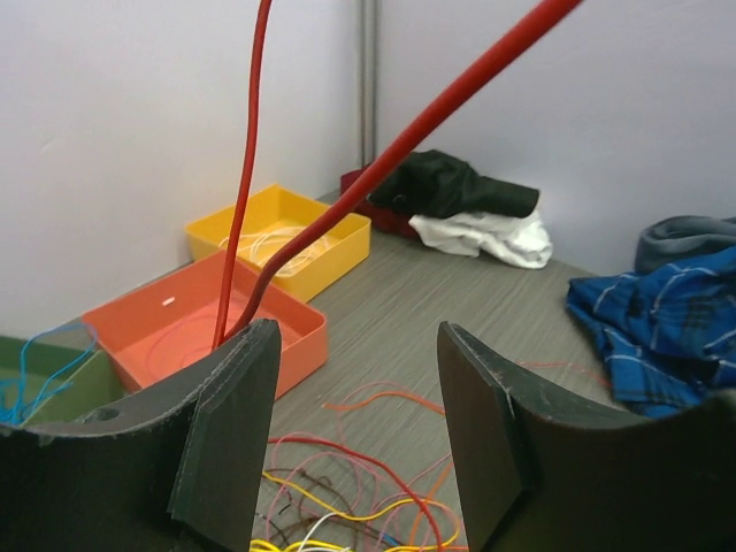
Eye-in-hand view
The horizontal offset in the image from the tool tip to the green tray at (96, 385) is 25.9 cm to the left.
In the gripper's forward direction, the gap from the tips to the green tray measures 11.7 cm.
